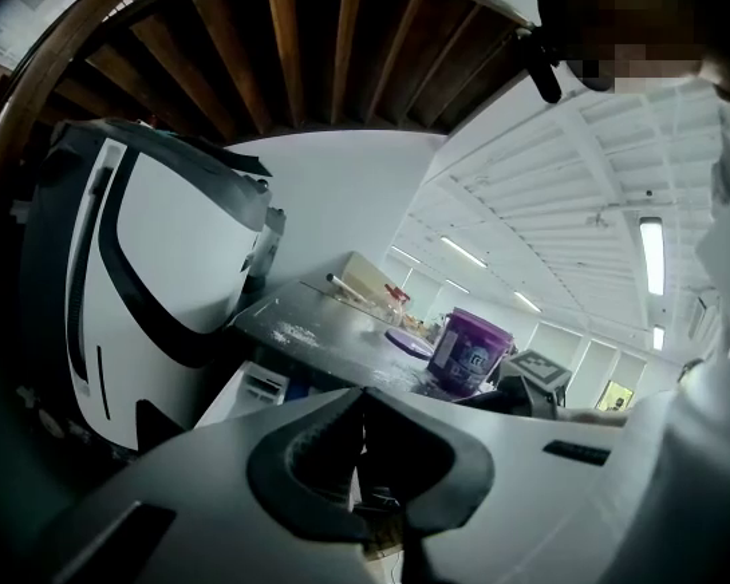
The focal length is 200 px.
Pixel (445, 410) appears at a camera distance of 7.4 centimeters.
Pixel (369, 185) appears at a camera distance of 157.6 centimeters.
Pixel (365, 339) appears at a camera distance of 46.4 centimeters.
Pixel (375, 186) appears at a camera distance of 159.2 centimeters.
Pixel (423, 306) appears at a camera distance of 671.1 centimeters.
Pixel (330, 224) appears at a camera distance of 157.6 centimeters.
